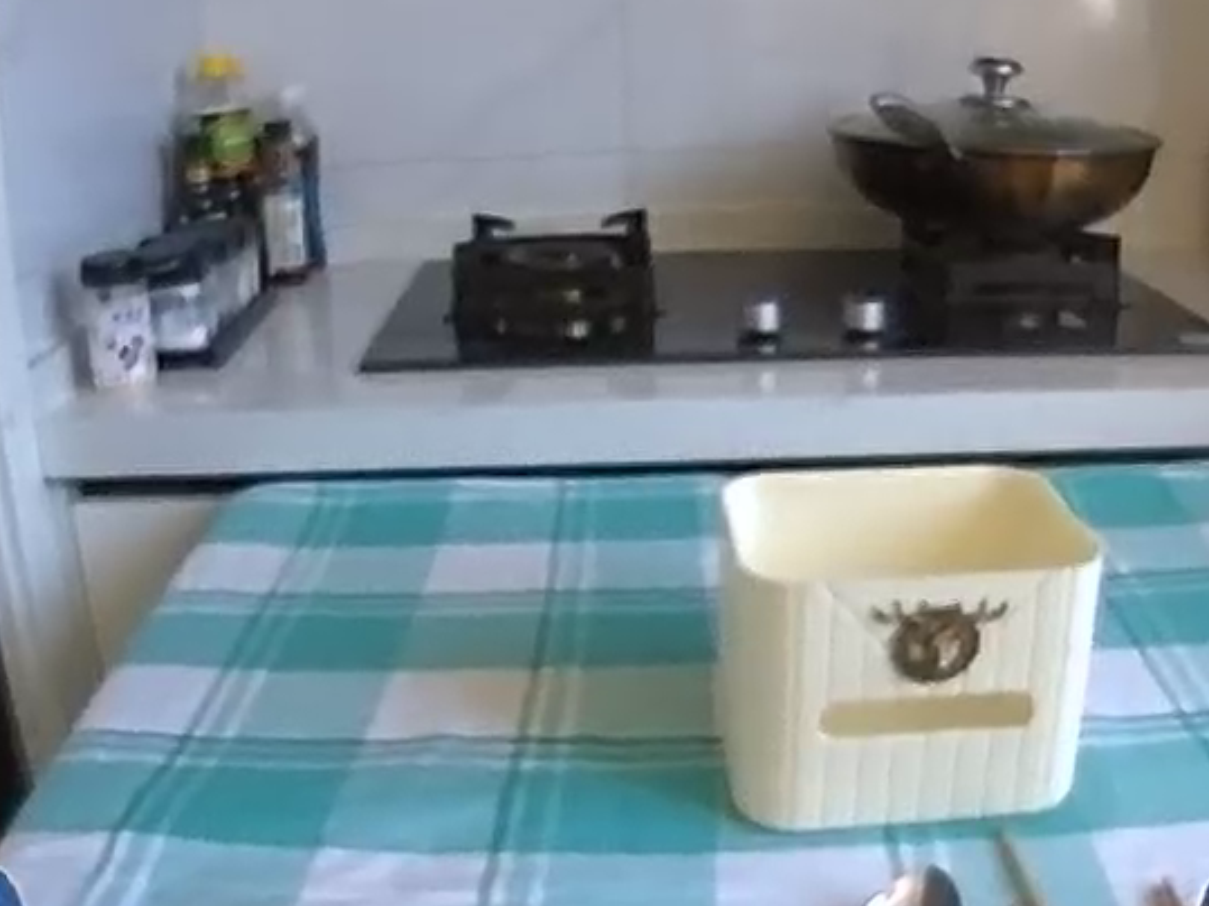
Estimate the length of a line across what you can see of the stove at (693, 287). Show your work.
Real size ≈ 70.0 cm
Edge pixels: (405, 295), (1129, 277)
Apparent size = √((1129 − 405)² + (295 − 277)²) = 724 px
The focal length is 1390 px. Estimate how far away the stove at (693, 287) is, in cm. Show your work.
Depth = focal length × real size ÷ apparent size = 1390 × 70.0 ÷ 724 = 134.4 cm
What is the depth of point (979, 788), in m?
0.599
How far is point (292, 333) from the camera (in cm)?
125.3
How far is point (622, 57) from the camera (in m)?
1.499
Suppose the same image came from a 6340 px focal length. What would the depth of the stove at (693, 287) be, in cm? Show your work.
Depth = focal length × real size ÷ apparent size = 6340 × 70.0 ÷ 724 = 613.0 cm
